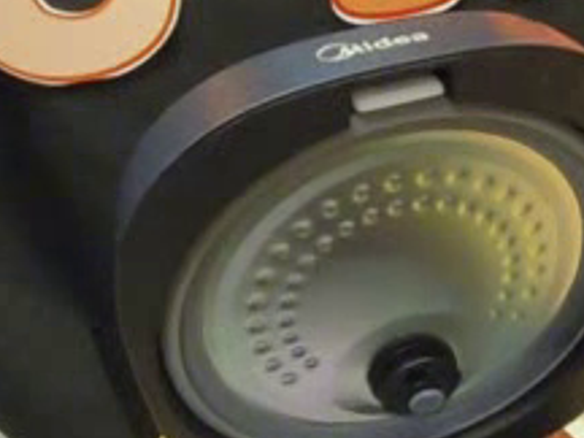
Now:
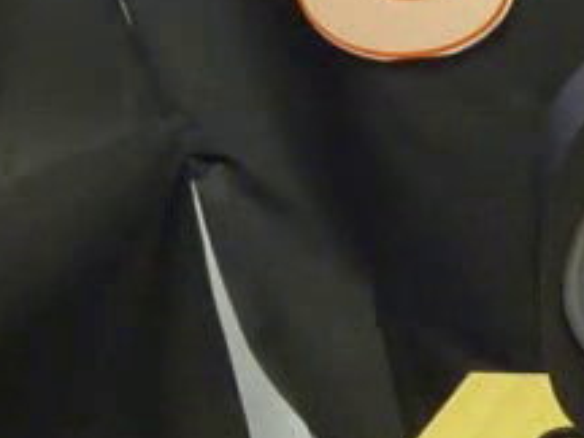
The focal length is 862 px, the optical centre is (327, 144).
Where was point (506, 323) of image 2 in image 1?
hidden
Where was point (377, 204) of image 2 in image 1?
[66, 234]
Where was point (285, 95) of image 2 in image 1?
out of view
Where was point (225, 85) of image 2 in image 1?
out of view
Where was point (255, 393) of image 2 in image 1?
out of view
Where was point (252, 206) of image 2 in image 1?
out of view
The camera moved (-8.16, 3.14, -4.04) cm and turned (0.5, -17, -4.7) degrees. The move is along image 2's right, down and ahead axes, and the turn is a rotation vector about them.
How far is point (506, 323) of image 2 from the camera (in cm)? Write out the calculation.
In image 1: hidden, so can't triangulate
Depth by eye ~ 101.4 cm
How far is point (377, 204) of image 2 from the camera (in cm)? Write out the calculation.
In image 1: (66, 234)
Lens distortion: too large to triangulate
Depth by eye ~ 109.2 cm
